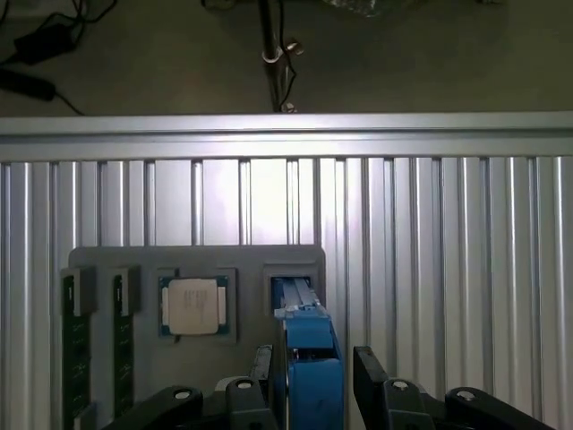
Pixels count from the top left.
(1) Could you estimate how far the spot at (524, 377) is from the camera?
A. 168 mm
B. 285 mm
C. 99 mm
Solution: B
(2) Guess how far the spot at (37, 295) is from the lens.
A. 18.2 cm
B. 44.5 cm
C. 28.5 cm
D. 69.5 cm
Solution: C
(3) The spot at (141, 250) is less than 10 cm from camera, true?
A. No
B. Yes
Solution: A
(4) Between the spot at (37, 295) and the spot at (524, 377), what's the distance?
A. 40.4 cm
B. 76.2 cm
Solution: A
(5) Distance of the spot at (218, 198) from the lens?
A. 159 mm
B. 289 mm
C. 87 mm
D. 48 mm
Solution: B
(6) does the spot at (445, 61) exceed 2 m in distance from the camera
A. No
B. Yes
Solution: A
